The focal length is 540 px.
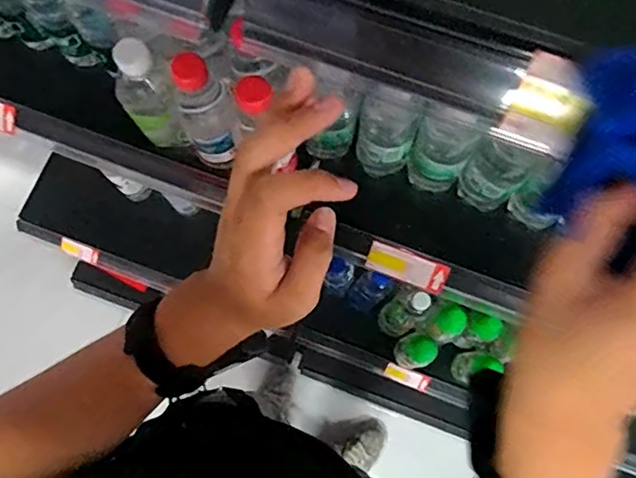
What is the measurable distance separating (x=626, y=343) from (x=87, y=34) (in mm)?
622

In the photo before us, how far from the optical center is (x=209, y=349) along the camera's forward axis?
1.181 ft

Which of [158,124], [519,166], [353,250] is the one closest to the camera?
[519,166]

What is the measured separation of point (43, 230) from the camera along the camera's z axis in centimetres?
124.6

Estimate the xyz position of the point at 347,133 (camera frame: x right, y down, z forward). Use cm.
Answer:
(3.1, -11.2, 56.7)

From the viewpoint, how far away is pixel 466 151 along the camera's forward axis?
524 mm

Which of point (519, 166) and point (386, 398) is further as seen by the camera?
point (386, 398)

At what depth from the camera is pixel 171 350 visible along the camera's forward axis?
354mm

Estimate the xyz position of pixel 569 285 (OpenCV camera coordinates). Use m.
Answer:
(0.111, 0.020, 0.236)

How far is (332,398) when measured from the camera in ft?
4.850

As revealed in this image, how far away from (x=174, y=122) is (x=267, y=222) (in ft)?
1.258

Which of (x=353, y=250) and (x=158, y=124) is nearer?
(x=158, y=124)

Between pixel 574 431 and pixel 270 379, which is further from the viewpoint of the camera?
pixel 270 379

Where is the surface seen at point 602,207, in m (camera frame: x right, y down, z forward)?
(0.122, -0.014, 0.229)

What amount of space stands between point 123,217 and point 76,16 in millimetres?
713

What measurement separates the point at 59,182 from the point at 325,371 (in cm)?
82.3

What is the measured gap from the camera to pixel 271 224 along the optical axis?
26.8cm

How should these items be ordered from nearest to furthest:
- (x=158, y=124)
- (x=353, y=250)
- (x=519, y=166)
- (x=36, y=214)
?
(x=519, y=166)
(x=158, y=124)
(x=353, y=250)
(x=36, y=214)

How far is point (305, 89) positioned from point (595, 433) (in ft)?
0.732

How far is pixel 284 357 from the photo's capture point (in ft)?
4.764

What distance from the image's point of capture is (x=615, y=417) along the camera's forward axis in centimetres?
26.3

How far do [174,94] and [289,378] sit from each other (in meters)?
1.068

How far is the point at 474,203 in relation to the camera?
0.622m
